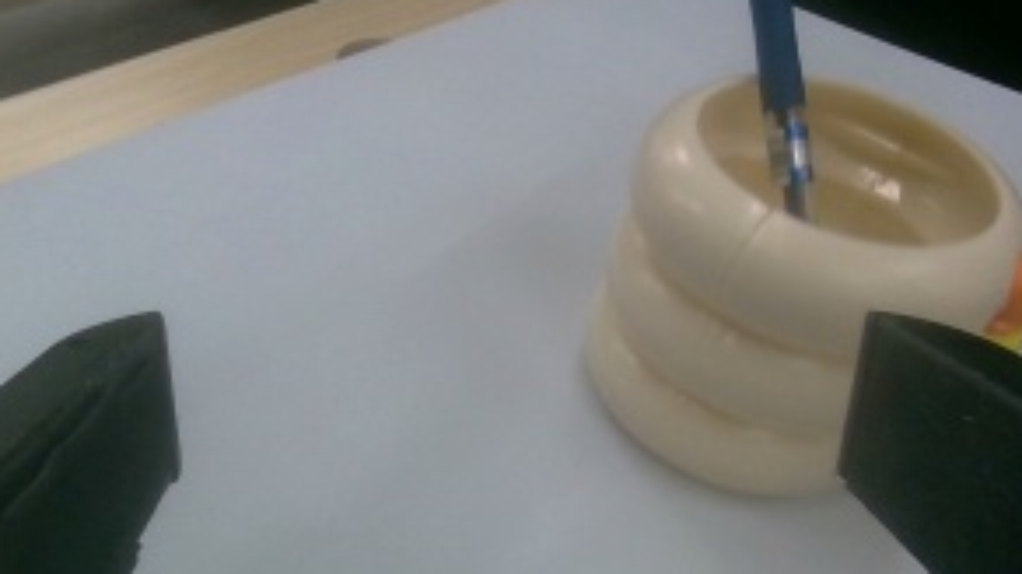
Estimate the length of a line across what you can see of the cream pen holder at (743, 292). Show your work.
Physical size ≈ 12.6 cm
Edge pixels: (707, 478), (881, 95)
Size in the image = √((881 − 707)² + (478 − 95)²) = 421 px
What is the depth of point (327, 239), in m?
0.308
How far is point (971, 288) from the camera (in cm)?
17.2
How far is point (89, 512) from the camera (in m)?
0.072
